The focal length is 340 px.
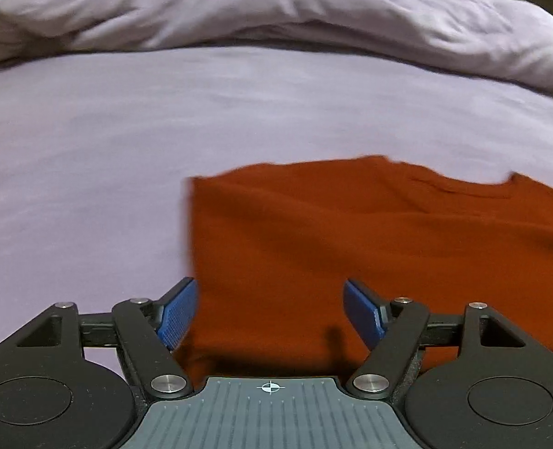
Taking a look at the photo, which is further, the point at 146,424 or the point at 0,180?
the point at 0,180

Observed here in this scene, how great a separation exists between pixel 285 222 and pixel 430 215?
0.117m

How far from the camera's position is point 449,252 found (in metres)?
0.234

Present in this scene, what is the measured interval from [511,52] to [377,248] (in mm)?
691

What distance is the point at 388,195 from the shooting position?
0.934 ft

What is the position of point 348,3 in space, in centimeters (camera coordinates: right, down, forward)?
(14.4, -43.5, 57.2)

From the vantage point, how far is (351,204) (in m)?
0.276

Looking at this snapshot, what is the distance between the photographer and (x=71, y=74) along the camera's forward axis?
54.4 cm

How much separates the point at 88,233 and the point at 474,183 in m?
0.361

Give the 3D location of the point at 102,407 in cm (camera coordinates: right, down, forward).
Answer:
(-3.2, 3.5, 5.2)

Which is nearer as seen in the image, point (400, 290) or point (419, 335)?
point (419, 335)

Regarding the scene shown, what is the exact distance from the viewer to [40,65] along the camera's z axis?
1.989 feet

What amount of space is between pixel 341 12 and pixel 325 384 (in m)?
0.699

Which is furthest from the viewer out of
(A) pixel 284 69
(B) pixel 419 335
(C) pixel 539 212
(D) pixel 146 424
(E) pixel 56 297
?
(A) pixel 284 69

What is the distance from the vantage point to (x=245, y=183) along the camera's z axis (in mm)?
283

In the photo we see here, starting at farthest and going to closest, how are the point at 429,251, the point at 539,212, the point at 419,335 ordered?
the point at 539,212, the point at 429,251, the point at 419,335

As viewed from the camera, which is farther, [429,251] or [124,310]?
[429,251]

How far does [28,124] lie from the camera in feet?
1.286

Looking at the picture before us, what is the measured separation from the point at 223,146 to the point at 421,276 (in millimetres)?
235

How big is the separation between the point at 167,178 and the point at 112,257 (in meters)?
0.102

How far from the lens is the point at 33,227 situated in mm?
250

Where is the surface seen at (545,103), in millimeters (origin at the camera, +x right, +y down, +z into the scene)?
(590, -252, 547)

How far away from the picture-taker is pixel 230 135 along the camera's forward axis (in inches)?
14.50
